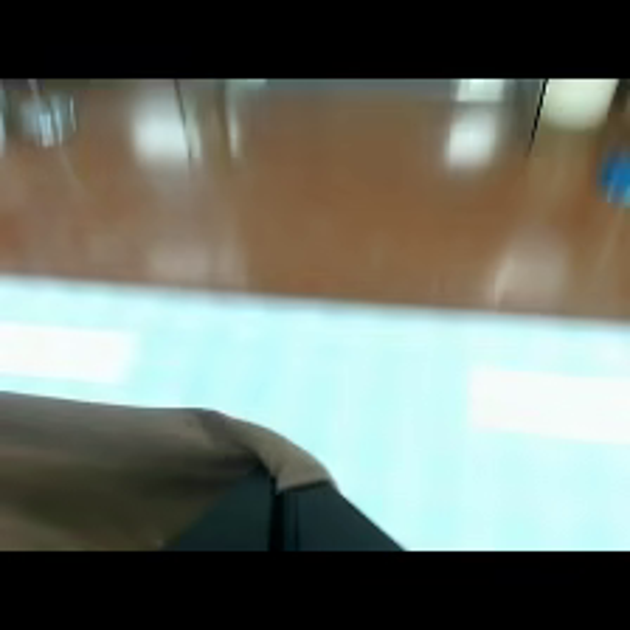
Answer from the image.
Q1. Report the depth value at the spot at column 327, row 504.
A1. Estimated at 6.1 inches.

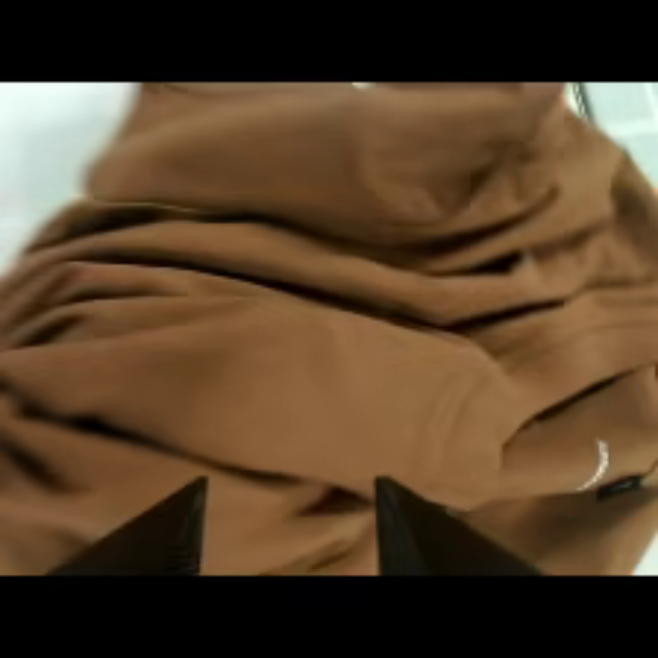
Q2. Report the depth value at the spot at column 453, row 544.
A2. Estimated at 5.7 inches.

